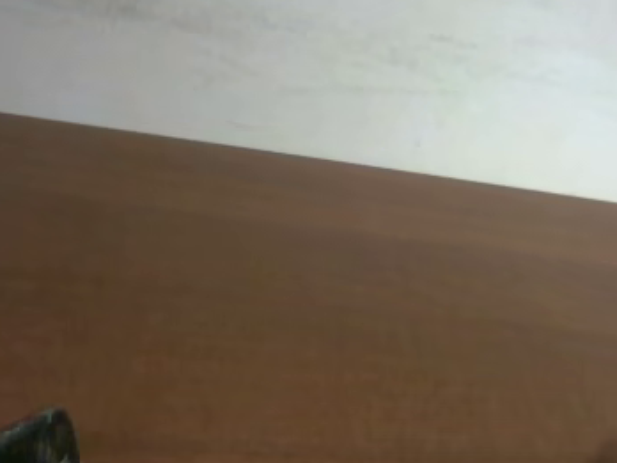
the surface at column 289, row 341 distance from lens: 37.2cm.
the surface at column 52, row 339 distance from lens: 34.8cm.
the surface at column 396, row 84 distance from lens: 58.6cm.
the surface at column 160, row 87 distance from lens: 59.9cm.
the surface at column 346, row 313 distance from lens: 40.5cm.
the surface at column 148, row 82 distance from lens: 59.6cm.
